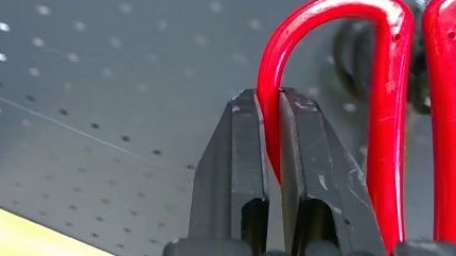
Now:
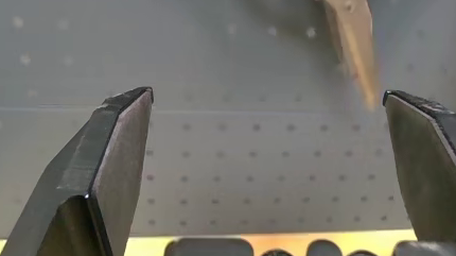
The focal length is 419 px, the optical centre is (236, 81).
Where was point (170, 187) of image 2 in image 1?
[173, 234]
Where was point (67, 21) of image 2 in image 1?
[147, 88]
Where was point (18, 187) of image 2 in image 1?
[51, 185]
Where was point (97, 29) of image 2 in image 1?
[168, 102]
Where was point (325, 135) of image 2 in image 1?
hidden
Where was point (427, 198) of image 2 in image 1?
on the gripper
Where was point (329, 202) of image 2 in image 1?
out of view
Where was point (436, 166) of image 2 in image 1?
on the gripper
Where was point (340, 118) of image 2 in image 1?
hidden
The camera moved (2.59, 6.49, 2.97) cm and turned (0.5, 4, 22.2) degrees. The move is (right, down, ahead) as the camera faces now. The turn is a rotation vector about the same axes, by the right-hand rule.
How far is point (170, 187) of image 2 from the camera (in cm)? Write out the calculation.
Match in image 1: (173, 234)
Lens distortion: small
With the camera's turn undone = (173, 234) rotated by (-0.5, -4, -22.2) degrees = (208, 258)
Disparity in y = 258 - 187 = 71 px
Pixels from centre = 258 - 81 = 177 px
Depth = (focal length × move down - pixels from centre × move ahead) / disparity = (419 × 6.49 - 177 × 2.97) / 71 = (2719.31 - 525.69) / 71 = 2193.62 / 71 = 30.9 cm
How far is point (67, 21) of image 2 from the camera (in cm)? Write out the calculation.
Match in image 1: (147, 88)
Lens distortion: small
With the camera's turn undone = (147, 88) rotated by (-0.5, -4, -22.2) degrees = (127, 131)
Disparity in y = 131 - 21 = 110 px
Pixels from centre = 131 - 81 = 50 px
Depth = (focal length × move down - pixels from centre × move ahead) / disparity = (419 × 6.49 - 50 × 2.97) / 110 = (2719.31 - 148.5) / 110 = 2570.81 / 110 = 23.4 cm
